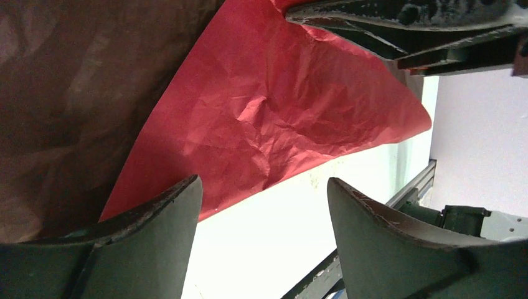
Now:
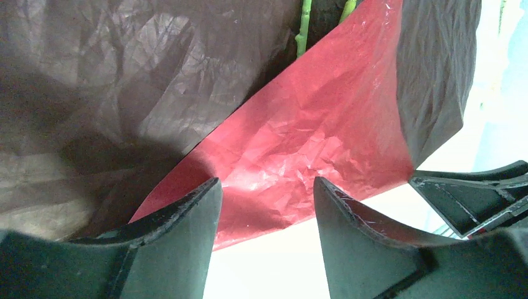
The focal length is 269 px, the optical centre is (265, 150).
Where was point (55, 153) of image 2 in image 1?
out of view
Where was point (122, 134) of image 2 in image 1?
[45, 108]
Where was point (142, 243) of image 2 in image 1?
on the gripper
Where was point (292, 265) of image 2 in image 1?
[270, 228]
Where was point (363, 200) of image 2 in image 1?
[331, 157]
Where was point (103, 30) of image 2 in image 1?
out of view
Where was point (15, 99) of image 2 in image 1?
out of view
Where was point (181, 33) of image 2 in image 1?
out of view
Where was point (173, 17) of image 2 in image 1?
out of view
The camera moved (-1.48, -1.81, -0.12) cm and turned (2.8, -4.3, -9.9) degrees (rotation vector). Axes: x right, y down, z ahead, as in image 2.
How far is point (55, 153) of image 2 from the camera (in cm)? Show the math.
Same point in image 1: out of view, so can't triangulate
Estimated depth ≈ 9.9 cm
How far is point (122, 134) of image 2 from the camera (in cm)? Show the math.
Same point in image 1: (45, 108)
Lens distortion: small
Without the rotation = (45, 108) rotated by (-2.8, 4.3, 9.9) degrees = (87, 90)
Parallax in y = 90 - 134 = -44 px
Pixels from centre = 90 - 150 = -60 px
Depth = (focal length · move down - pixels from centre · move ahead) / parallax = (269 · (-1.81) - (-60) · (-0.12)) / (-44) = (-486.89 - 7.2) / (-44) = -494.09 / (-44) = 11.2 cm
